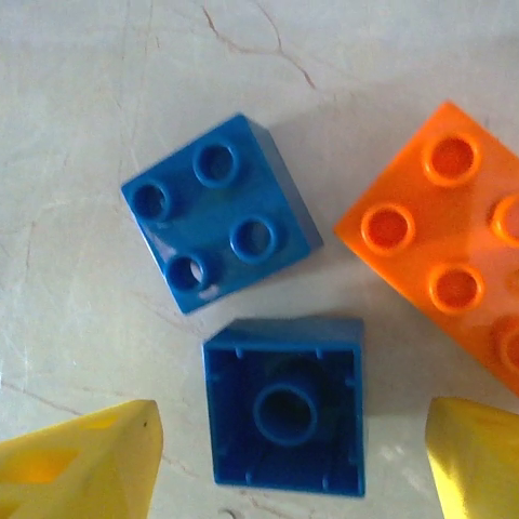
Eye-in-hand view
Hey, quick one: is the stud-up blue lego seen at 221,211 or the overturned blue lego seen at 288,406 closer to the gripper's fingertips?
The overturned blue lego.
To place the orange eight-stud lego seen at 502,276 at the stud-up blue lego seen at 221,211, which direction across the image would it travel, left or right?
Left.
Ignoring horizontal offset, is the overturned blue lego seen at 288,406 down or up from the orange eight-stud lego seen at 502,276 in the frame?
Down.
